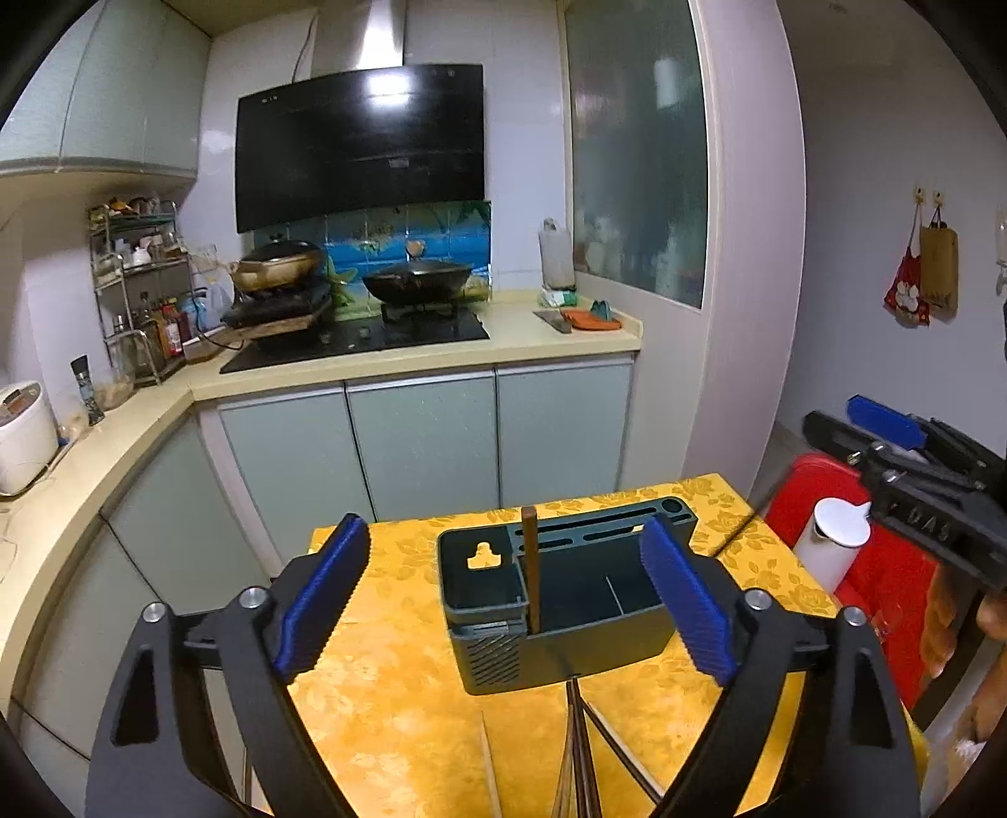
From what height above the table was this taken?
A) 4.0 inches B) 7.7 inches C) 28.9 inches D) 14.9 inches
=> D
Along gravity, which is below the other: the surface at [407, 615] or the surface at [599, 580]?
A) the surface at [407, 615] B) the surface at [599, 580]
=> A
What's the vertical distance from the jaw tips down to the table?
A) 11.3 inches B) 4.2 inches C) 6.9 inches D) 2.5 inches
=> A
